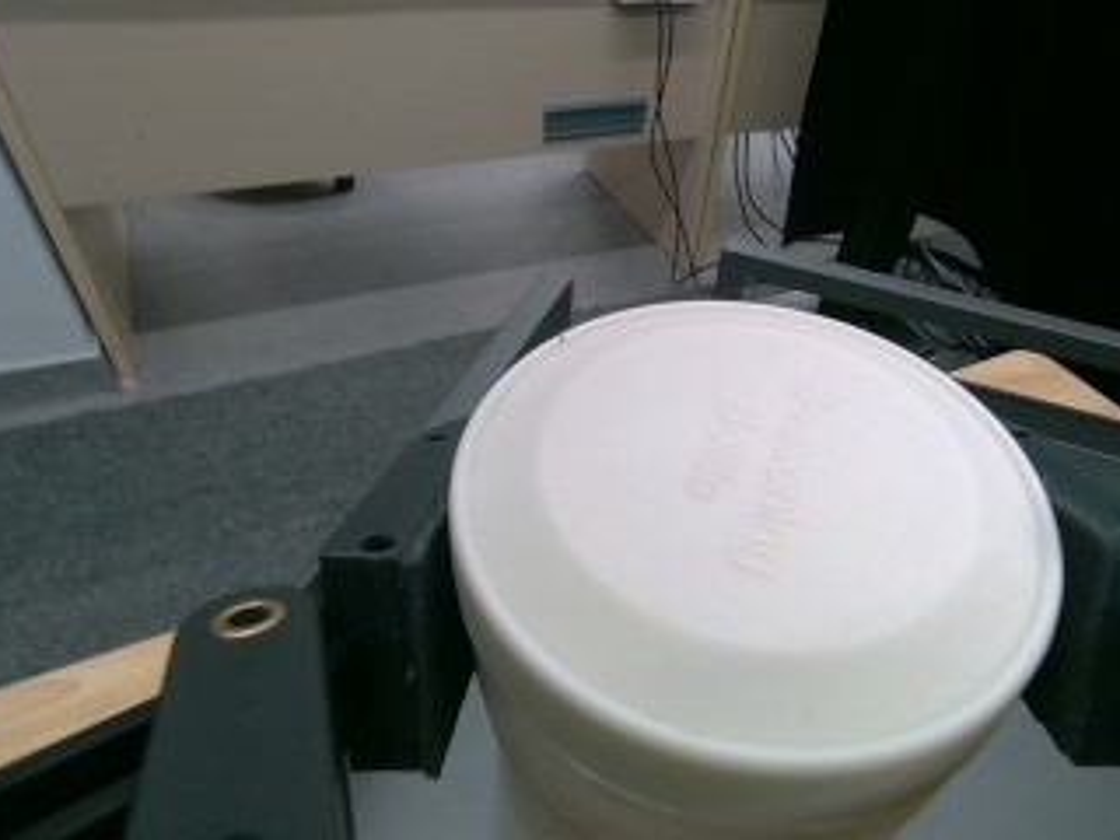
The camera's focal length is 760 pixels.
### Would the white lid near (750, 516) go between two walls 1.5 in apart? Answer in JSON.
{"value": false}

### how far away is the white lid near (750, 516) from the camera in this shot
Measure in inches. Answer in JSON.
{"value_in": 2.9}

